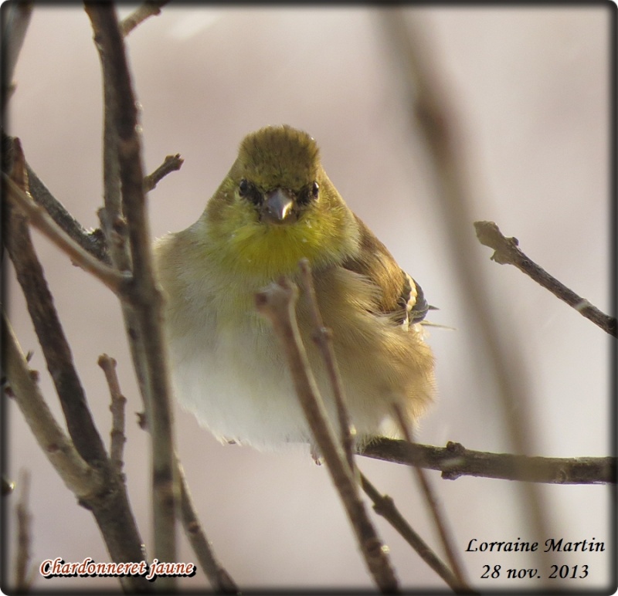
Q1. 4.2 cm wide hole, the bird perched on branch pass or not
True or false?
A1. false

